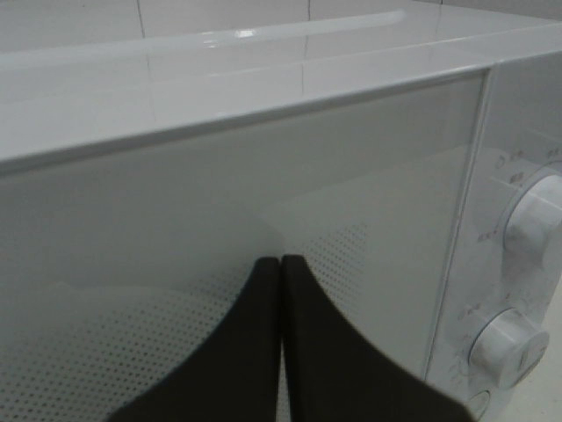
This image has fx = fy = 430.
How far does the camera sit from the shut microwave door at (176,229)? 10.5 cm
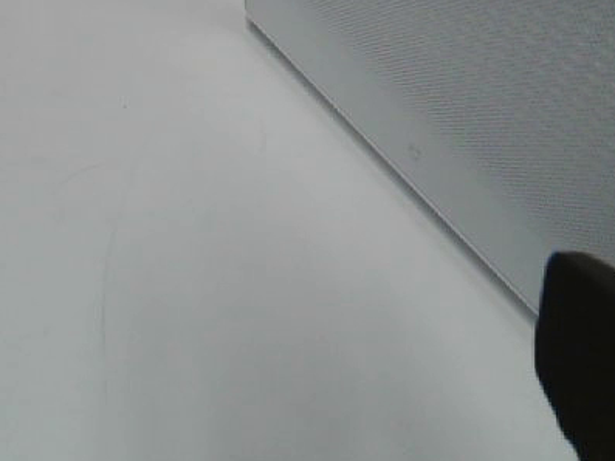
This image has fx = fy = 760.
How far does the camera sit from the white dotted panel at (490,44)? 35.6 cm
